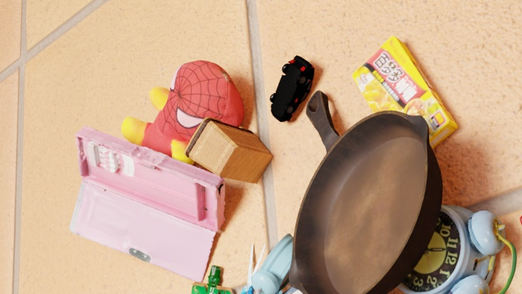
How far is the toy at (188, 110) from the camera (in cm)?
101.0
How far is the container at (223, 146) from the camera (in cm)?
93.3
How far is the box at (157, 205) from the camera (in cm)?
99.3
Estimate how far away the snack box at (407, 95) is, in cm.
82.4
